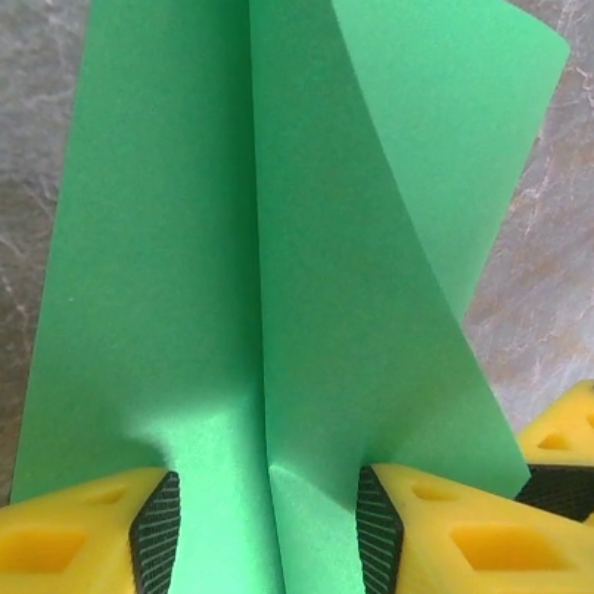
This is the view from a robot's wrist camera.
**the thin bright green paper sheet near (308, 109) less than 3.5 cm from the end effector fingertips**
No

